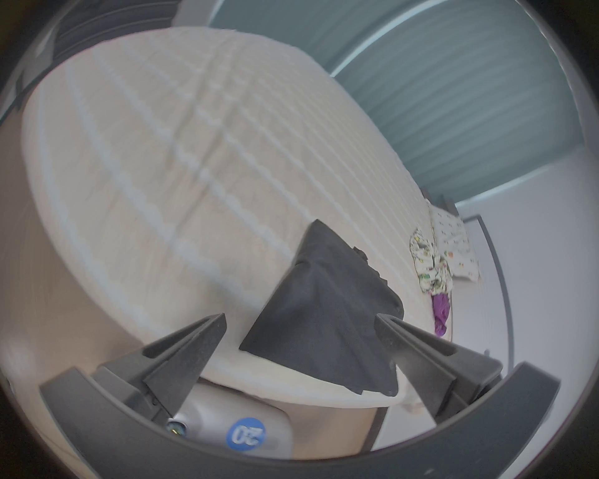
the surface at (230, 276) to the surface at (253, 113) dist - 286 mm
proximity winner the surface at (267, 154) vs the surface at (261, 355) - the surface at (261, 355)
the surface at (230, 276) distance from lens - 160 mm
